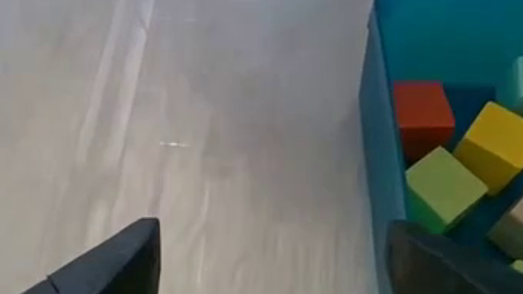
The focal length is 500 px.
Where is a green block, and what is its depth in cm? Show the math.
Position in the image: (446, 190)
Endpoints: (413, 167), (462, 216)
Size in the image = √((462 - 413)² + (216 - 167)²) = 69 px
Actual size ≈ 3.0 cm
Distance from the camera = focal length · actual size / size in the image = 500 · 3.0 / 69 = 21.7 cm
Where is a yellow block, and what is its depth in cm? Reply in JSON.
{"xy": [494, 151], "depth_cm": 23.5}
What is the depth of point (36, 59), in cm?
32.4
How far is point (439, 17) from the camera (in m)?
0.266
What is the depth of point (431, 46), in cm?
28.0
